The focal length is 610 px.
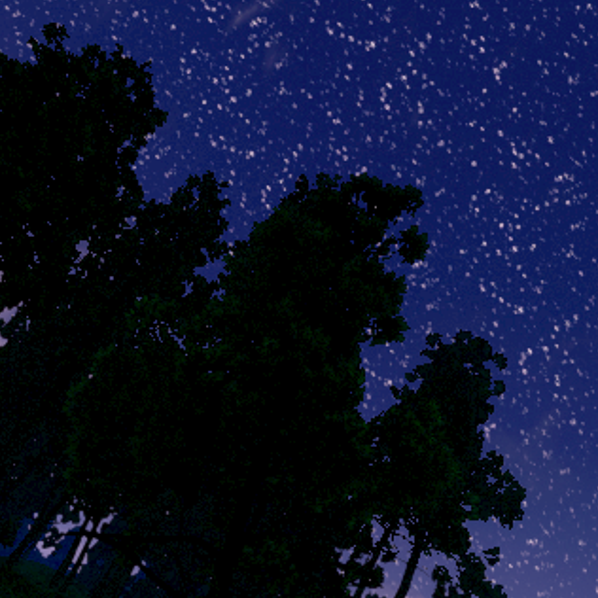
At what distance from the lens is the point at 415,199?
19073 millimetres

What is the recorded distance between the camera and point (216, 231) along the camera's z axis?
6002 centimetres

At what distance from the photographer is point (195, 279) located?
57619 mm

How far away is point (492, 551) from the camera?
250ft

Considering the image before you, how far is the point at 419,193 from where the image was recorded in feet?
62.3

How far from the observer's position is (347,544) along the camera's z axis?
58337 millimetres
